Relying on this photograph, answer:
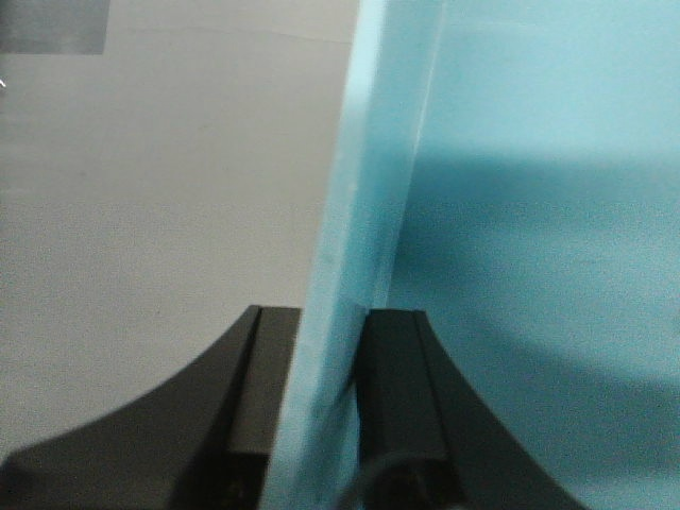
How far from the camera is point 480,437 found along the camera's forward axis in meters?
0.073

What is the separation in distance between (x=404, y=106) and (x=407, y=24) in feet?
0.077

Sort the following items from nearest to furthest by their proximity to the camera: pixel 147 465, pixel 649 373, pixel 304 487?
1. pixel 147 465
2. pixel 304 487
3. pixel 649 373

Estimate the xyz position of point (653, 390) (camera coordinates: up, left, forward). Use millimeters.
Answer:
(-49, -101, 163)

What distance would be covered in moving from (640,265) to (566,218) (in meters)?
0.026

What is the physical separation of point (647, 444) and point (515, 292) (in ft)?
0.196

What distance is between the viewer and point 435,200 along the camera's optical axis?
0.591 ft

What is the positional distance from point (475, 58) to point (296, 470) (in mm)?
149

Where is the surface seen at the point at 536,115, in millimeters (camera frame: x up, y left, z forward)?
(38, -68, 173)

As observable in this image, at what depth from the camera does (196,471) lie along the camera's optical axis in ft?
0.202

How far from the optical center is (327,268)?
0.079 meters

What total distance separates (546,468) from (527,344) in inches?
1.54

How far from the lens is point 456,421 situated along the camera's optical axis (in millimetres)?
76

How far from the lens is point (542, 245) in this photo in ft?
0.556

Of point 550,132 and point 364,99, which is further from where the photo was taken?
point 550,132

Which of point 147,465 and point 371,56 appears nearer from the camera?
point 147,465

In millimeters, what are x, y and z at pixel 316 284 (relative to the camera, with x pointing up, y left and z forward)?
(-8, 2, 78)

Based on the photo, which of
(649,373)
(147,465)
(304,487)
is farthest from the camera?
(649,373)

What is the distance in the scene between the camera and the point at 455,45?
0.592ft

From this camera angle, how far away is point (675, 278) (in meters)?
0.163

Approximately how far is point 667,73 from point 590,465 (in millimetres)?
126

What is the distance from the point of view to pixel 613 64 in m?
0.169

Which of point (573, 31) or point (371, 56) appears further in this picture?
point (573, 31)
